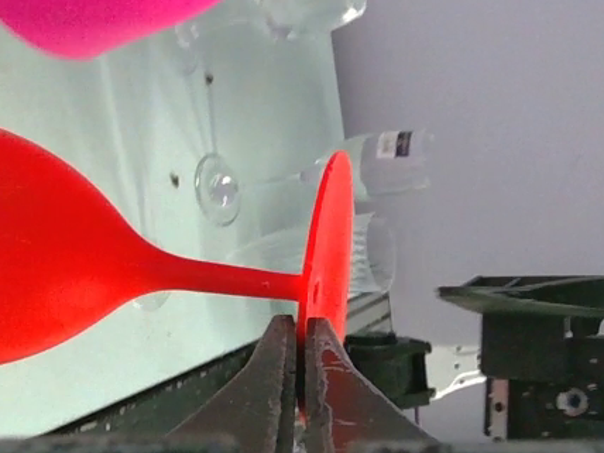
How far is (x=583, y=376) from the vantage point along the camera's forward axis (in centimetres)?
34.0

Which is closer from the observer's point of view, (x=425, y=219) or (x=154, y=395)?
(x=154, y=395)

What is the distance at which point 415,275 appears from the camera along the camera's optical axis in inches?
37.04

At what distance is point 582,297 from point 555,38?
2.019 ft

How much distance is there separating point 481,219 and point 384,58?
0.937ft

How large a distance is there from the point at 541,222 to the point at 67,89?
2.151ft

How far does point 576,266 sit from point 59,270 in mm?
825

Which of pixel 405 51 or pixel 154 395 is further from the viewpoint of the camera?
pixel 405 51

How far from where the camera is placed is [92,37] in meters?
0.214

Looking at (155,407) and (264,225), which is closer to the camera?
(155,407)

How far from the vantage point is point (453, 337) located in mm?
922

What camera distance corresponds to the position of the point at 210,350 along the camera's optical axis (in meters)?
0.559

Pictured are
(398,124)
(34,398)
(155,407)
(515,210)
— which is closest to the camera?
(34,398)

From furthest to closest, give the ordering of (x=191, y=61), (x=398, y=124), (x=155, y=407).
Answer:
(x=398, y=124)
(x=191, y=61)
(x=155, y=407)

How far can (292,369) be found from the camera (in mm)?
108

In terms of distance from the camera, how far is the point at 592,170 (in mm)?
815

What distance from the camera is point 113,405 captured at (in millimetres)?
450

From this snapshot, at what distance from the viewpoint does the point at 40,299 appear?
132 millimetres

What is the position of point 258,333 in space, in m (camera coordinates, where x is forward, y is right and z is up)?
(0.632, -0.045, -0.113)

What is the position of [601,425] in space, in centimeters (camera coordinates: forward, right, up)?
(32.3, 16.4, -10.9)

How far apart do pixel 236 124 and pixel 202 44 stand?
87 mm

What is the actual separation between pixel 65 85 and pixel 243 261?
24.7 cm

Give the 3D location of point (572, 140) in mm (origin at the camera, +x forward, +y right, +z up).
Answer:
(824, 369, 117)
